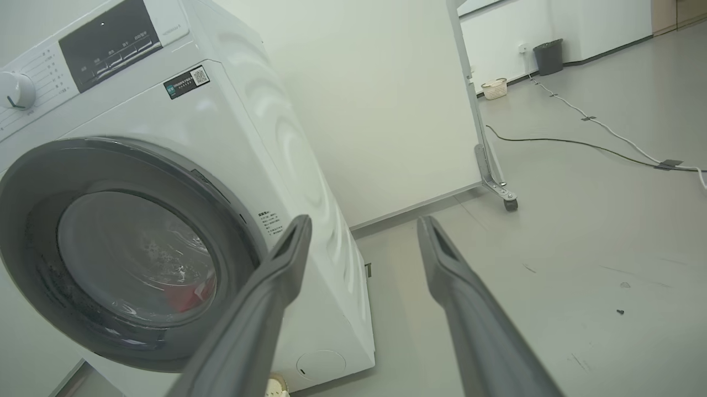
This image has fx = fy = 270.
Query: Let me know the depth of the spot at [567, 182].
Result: 40.9 in
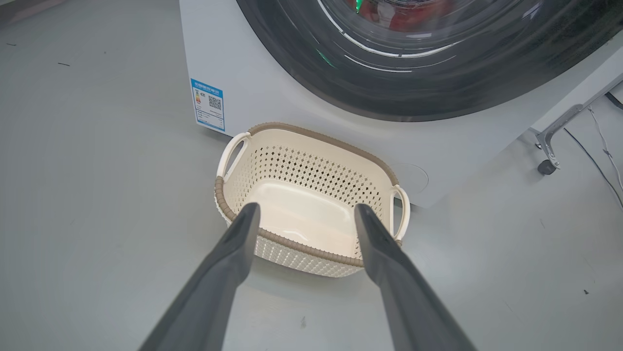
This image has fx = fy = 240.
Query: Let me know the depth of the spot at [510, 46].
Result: 10.7 in
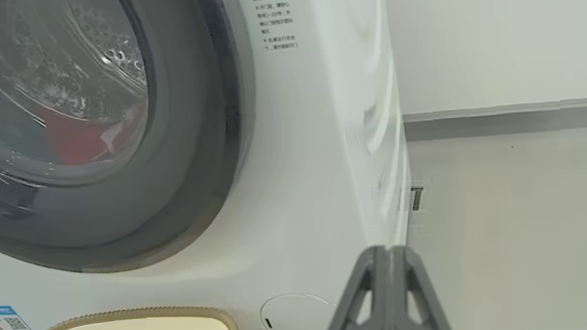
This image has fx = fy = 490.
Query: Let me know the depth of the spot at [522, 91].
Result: 40.5 in
